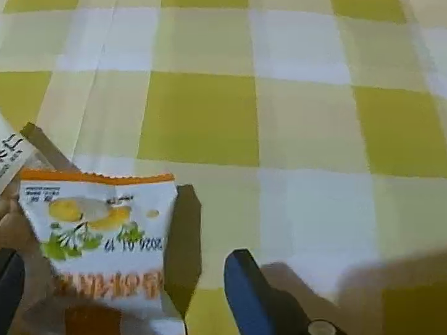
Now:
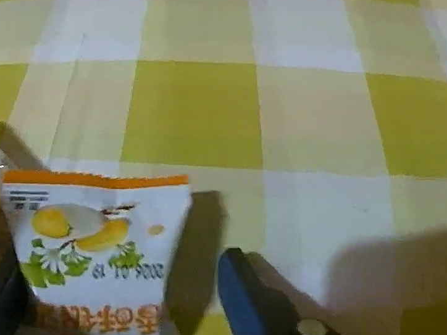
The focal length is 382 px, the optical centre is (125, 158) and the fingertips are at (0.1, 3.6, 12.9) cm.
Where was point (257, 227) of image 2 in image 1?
[252, 218]
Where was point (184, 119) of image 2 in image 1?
[191, 123]
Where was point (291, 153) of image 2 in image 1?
[284, 154]
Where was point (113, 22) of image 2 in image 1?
[128, 36]
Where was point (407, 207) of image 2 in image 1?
[388, 203]
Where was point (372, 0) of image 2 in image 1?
[362, 19]
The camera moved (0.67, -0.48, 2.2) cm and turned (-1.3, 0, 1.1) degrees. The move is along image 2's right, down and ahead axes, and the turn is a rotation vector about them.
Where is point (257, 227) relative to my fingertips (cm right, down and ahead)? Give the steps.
Same point in image 1: (252, 218)
Lens distortion: too large to triangulate
Depth ≈ 12.8 cm
Right of the camera ≈ 4.7 cm
Down from the camera ≈ 2.5 cm
Offset = (right, down, depth) - fingertips = (4.7, 2.5, 12.8) - (0.1, 3.6, 12.9) = (4.6, -1.1, -0.1) cm
Between the fingers? maybe
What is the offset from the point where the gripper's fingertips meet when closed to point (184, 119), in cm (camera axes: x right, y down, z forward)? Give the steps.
Same point in image 1: (191, 123)
Lens distortion: small
With the camera's turn undone = (191, 123) rotated by (1.3, 0, -1.1) degrees = (190, 113)
Disparity in x = 190 - 184 = 6 px, too small to triangulate
Depth ≈ 15.5 cm
Right of the camera = (x - centre x) * depth / focal length = (184 - 125) * 15.5 / 382 = 2.4 cm
Down from the camera = (y - centre y) * depth / focal length = (119 - 158) * 15.5 / 382 = -1.6 cm
Offset = (right, down, depth) - fingertips = (2.4, -1.6, 15.5) - (0.1, 3.6, 12.9) = (2.3, -5.2, 2.6) cm
Between the fingers? no
